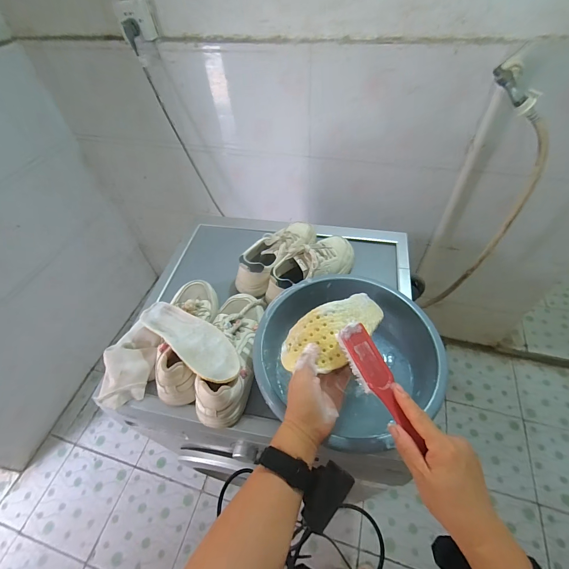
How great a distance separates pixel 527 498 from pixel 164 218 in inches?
73.92

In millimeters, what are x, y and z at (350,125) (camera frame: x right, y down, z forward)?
(197, -471, 900)

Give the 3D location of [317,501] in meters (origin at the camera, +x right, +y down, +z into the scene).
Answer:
(0.038, 0.250, 0.349)

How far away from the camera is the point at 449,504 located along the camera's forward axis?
29.6 cm

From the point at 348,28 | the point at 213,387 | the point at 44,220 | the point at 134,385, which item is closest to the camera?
the point at 213,387

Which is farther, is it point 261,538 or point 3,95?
point 3,95

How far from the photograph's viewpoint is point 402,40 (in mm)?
727

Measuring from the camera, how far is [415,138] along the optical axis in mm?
876

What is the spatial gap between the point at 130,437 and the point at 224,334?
3.626 feet

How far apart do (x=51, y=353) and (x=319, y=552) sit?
4.296 ft

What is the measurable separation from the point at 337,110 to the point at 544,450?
1.511 meters

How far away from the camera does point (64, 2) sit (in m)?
0.876

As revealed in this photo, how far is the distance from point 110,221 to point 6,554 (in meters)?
1.318

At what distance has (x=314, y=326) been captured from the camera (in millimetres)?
423

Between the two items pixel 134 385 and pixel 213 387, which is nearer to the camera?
pixel 213 387

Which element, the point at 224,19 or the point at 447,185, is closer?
the point at 224,19

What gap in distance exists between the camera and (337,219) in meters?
1.107

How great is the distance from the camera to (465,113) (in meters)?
0.800

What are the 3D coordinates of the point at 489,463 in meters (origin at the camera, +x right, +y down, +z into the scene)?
(0.807, 0.705, 1.195)

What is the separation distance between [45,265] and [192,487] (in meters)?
1.068

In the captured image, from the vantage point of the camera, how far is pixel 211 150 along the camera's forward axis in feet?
3.659

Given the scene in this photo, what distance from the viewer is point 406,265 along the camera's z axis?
735mm

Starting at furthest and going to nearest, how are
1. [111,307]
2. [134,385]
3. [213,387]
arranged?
1. [111,307]
2. [134,385]
3. [213,387]
